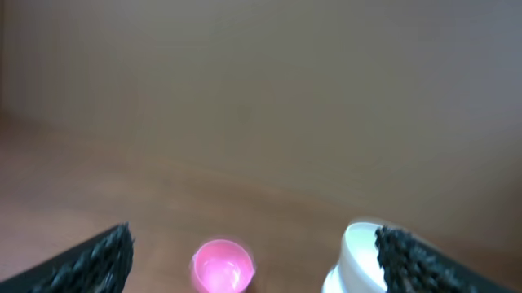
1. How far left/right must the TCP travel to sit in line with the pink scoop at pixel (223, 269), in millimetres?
51 mm to the left, approximately.
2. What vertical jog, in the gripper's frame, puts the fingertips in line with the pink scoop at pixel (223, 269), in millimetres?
Move the gripper 226 mm down.
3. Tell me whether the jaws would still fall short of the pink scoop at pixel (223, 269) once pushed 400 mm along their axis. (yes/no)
no
